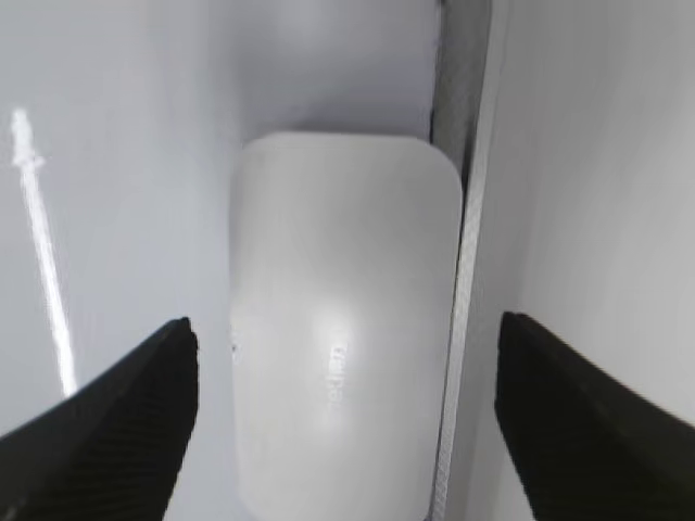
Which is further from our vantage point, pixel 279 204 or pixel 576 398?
pixel 279 204

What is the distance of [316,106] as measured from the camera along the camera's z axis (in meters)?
0.158

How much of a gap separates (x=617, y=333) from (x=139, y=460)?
15.8cm

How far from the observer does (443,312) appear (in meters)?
0.170

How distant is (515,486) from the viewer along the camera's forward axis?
0.212m

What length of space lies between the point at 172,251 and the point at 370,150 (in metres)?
0.076

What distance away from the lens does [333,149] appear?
15.1 centimetres

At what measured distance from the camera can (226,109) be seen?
0.159m

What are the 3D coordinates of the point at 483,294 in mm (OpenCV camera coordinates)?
(46, 18, 182)

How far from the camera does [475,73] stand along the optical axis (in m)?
0.153

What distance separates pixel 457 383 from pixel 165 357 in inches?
4.88

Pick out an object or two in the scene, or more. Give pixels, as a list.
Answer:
- eraser (342, 327)

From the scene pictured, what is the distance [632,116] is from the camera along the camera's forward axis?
0.158 m

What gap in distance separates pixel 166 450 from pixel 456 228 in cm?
10.0

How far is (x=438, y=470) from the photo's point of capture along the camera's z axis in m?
0.210

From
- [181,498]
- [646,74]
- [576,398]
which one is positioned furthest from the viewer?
[181,498]

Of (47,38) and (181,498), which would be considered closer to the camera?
(47,38)

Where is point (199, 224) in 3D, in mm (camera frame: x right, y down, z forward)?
(-49, -5, 173)
